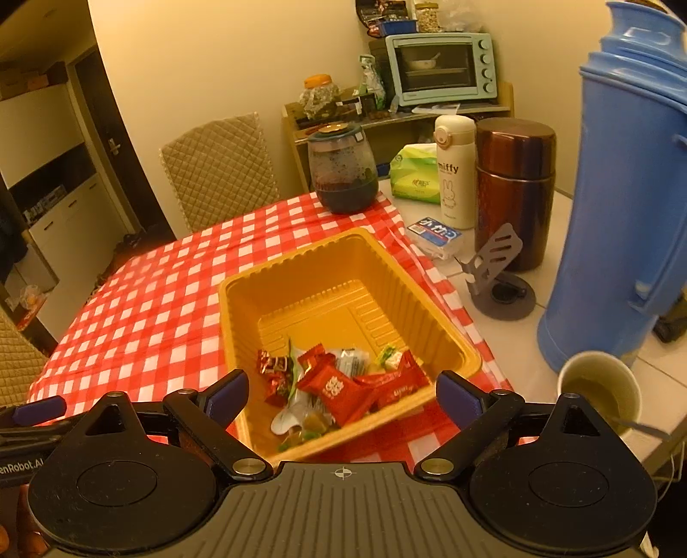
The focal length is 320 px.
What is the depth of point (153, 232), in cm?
285.2
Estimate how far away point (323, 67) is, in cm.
113.5
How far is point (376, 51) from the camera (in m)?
1.01
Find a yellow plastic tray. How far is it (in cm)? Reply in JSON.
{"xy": [241, 301], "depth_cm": 41.5}
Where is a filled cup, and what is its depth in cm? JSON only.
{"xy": [601, 386], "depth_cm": 21.5}
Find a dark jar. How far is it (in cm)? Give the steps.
Location: (344, 172)
Edge pixels: (310, 173), (375, 165)
Size in the image = √((375 − 310)² + (173 − 165)²) = 65 px
Actual size ≈ 12.2 cm
Distance from the camera = focal length × actual size / size in the image = 320 × 12.2 / 65 = 60.1 cm
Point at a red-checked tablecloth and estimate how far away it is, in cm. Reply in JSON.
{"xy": [150, 301], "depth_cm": 54.6}
